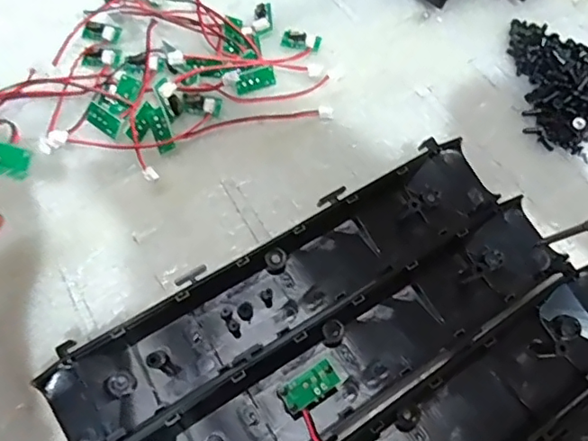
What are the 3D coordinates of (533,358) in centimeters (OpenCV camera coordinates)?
(13.3, 7.7, 29.0)

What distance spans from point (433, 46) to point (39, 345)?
1.088 ft

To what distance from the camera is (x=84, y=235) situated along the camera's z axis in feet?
1.11

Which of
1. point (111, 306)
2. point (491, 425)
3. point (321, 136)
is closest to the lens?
point (491, 425)

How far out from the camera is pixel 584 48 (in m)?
0.38

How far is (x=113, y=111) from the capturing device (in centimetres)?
36.4

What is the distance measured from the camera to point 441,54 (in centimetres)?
39.4

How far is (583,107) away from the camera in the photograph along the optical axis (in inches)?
13.99

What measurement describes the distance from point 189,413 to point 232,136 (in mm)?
182

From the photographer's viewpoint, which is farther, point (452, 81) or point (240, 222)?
point (452, 81)

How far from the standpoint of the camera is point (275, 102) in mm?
378

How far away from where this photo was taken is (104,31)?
1.327 ft

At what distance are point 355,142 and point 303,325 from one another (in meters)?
0.14

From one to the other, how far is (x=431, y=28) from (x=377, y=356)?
0.26 meters

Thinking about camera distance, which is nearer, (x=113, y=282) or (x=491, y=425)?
(x=491, y=425)

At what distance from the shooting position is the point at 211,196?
346 mm

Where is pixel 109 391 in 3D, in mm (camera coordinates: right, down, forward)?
(-98, 91, 290)

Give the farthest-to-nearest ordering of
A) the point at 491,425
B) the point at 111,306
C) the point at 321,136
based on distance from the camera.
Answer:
1. the point at 321,136
2. the point at 111,306
3. the point at 491,425

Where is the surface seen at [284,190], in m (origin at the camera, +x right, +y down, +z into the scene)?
(-0.006, -0.020, 0.349)

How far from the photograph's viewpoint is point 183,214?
1.115 ft

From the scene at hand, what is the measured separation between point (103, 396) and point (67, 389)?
18 mm

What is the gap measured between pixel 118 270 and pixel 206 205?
0.215 ft

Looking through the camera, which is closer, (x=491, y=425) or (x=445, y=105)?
(x=491, y=425)
